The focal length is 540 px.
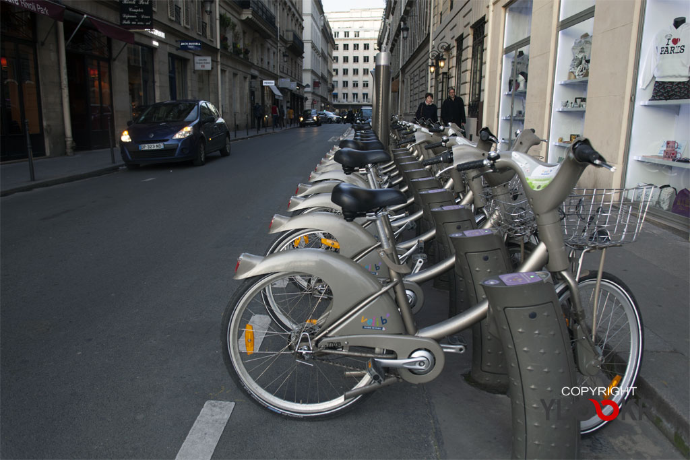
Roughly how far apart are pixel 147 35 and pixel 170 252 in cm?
1894

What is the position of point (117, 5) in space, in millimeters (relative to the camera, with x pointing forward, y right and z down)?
(19094, -8009, -7926)

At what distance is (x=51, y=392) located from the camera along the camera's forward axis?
9.68ft

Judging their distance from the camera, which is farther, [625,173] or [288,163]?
[288,163]

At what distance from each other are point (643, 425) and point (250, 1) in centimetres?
3841

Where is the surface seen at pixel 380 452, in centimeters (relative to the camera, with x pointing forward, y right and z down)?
(246, 16, 101)

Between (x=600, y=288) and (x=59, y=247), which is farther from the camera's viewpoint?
(x=59, y=247)

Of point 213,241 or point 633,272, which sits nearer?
point 633,272

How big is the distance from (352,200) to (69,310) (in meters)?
2.79

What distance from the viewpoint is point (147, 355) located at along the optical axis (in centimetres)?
341

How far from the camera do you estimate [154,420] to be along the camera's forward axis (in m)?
2.69

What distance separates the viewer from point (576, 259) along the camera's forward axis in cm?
253

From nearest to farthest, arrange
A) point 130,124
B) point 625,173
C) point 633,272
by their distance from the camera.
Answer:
point 633,272 < point 625,173 < point 130,124

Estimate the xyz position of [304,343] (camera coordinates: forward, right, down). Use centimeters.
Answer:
(269, -20, 56)

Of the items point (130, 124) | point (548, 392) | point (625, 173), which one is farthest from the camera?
point (130, 124)

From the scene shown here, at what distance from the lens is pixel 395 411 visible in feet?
9.27

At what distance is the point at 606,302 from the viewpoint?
8.79 ft

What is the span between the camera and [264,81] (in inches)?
1646

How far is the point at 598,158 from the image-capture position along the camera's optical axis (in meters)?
2.06

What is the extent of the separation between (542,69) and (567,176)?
9754 millimetres

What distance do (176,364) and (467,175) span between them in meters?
2.22

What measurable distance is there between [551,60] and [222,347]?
9.85 metres

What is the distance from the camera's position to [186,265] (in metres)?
5.36
